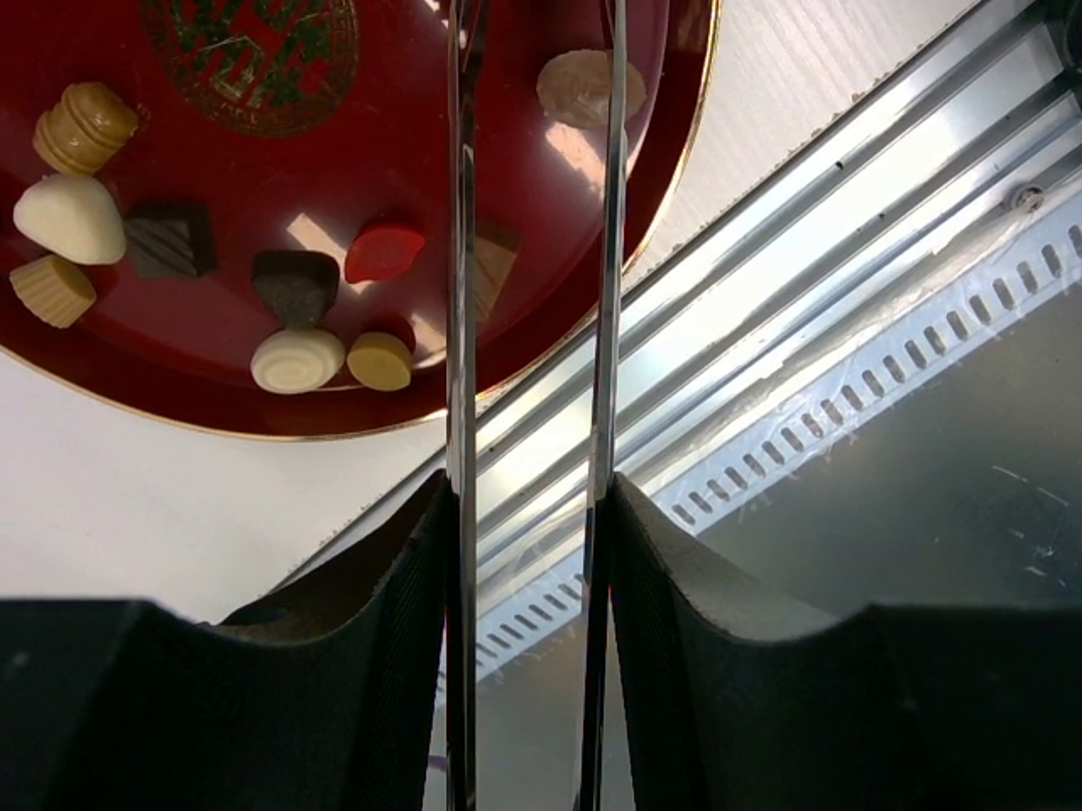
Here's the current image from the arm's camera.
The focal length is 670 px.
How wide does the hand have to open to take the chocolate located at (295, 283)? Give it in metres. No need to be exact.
About 0.03m, judging by the image.
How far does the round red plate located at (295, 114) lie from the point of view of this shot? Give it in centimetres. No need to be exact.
Estimated at 23cm.
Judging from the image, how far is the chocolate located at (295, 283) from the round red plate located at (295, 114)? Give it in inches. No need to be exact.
2in
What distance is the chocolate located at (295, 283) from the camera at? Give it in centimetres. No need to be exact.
Roughly 25cm.
